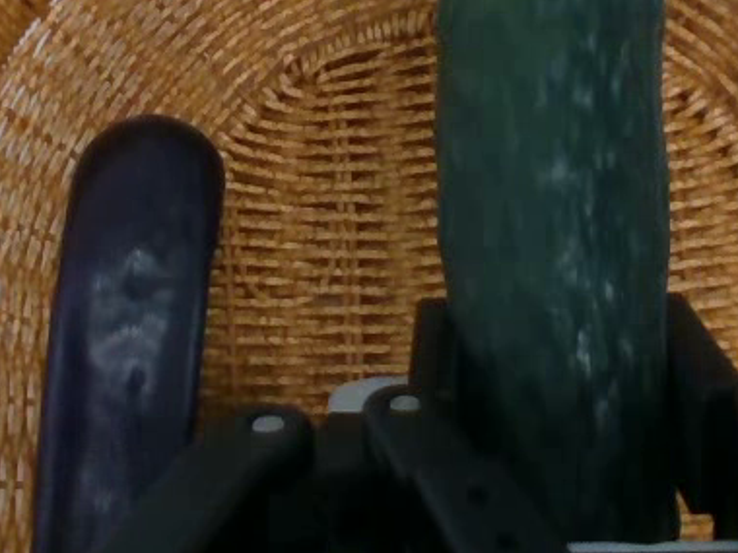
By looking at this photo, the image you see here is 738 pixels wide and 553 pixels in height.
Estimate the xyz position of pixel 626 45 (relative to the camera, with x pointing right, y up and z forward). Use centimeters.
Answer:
(3.5, 3.1, 15.8)

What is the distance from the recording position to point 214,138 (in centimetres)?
32.1

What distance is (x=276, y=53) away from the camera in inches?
12.61

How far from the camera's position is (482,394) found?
0.544 ft

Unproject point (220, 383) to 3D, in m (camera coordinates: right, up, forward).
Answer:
(-0.039, -0.028, 0.309)

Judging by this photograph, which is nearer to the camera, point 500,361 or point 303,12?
point 500,361

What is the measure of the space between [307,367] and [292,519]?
0.160 m

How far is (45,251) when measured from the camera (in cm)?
30.7

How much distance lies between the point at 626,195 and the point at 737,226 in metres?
0.140

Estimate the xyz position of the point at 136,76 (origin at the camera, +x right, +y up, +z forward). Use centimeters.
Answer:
(-6.2, 5.4, 31.2)

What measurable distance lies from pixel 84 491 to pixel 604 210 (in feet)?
0.469

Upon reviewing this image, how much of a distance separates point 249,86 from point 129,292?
8.2cm

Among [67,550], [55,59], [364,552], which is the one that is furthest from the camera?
[55,59]

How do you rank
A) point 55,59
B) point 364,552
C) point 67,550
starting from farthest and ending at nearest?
1. point 55,59
2. point 67,550
3. point 364,552

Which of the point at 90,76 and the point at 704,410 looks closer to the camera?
the point at 704,410

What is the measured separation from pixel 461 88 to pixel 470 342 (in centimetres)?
3.6

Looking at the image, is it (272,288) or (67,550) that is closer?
(67,550)

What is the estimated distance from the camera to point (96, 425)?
256 millimetres

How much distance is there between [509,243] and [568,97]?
0.021m

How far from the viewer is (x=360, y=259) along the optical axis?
0.309m

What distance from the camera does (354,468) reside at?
14.8cm

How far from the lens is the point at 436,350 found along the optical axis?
0.168 metres

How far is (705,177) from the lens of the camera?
0.960 feet
